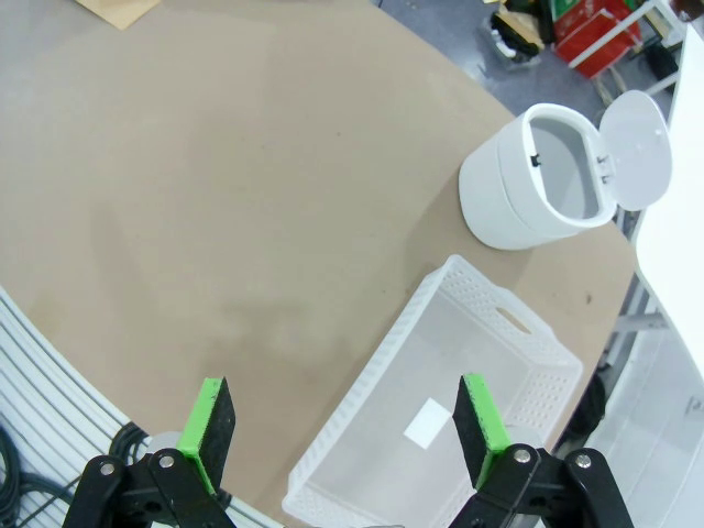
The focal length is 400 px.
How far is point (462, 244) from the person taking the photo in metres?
0.462

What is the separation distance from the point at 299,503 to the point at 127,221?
0.331 meters

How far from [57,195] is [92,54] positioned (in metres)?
0.195

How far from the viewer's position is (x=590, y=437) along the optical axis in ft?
4.637

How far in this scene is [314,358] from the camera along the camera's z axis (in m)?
0.405

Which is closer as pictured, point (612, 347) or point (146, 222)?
point (146, 222)

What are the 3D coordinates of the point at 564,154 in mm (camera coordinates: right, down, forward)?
(254, -142, 419)

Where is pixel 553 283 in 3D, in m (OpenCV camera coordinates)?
(0.269, 0.013, 0.490)

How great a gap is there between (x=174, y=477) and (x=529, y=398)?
452 millimetres

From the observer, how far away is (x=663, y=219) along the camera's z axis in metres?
0.579

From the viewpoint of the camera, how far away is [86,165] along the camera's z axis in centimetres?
36.9

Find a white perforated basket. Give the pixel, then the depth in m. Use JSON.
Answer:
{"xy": [516, 330], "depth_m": 0.421}

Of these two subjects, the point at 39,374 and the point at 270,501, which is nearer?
the point at 270,501

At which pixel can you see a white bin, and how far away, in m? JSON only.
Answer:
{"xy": [513, 193], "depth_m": 0.370}

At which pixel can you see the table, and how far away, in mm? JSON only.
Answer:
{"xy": [220, 199], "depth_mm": 402}

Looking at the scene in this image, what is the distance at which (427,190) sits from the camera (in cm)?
45.9

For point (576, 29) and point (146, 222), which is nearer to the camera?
point (146, 222)

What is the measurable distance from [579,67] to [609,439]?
1881mm

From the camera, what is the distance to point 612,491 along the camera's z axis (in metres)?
0.070

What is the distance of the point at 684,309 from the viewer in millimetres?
563
